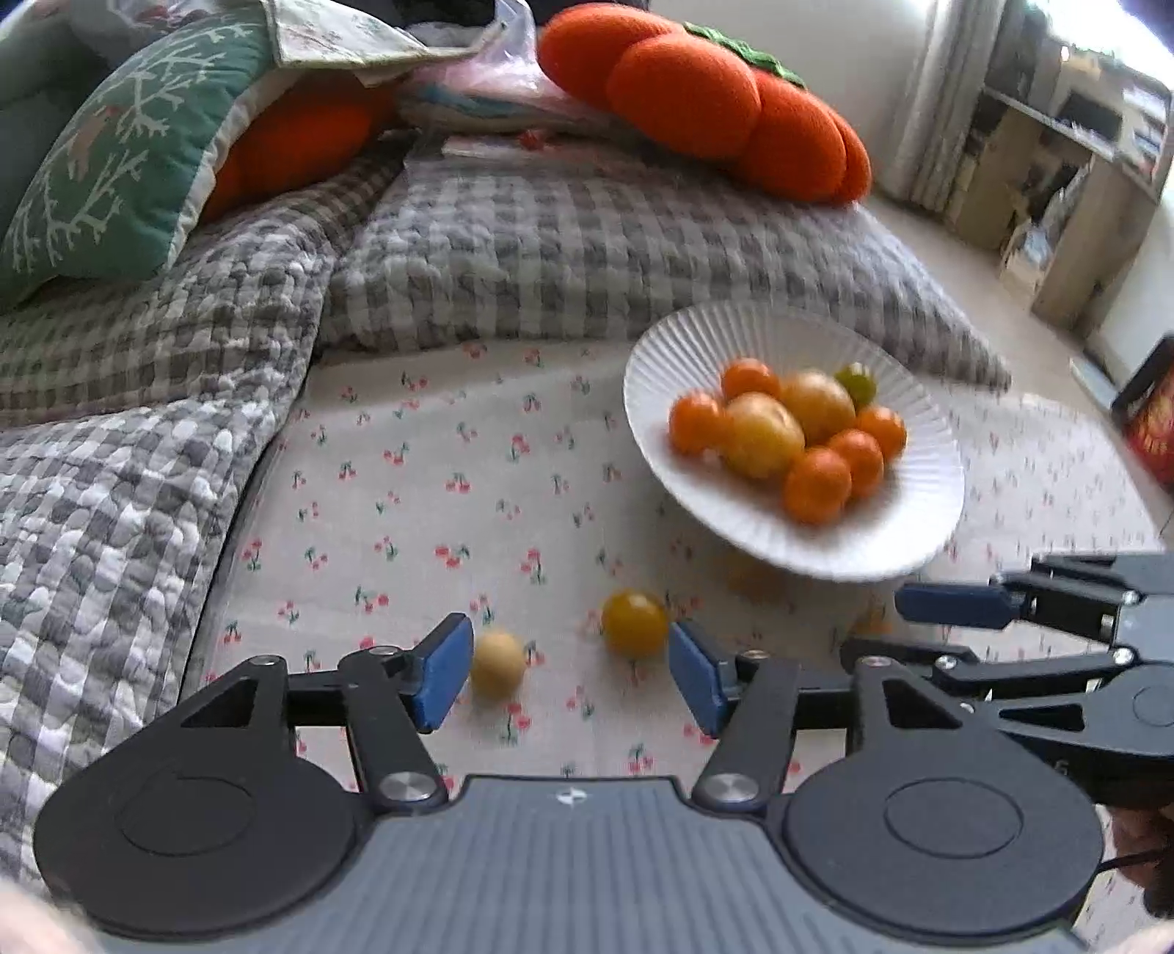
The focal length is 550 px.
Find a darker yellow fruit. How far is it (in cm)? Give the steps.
Pixel: (635, 622)
Edges: (630, 661), (638, 591)
Span in the image = √((638 - 630)² + (661 - 591)²) = 70 px
Physical span ≈ 3.1 cm
Depth = focal length · physical span / span in the image = 550 · 3.1 / 70 = 24.4 cm
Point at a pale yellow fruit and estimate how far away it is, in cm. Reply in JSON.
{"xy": [500, 663], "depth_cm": 21.8}
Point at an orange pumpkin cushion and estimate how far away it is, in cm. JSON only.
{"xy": [705, 96], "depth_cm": 33.6}
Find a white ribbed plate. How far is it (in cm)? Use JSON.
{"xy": [661, 353], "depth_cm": 31.2}
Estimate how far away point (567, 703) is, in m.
0.227
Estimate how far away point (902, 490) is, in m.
0.275
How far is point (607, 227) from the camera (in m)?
0.355
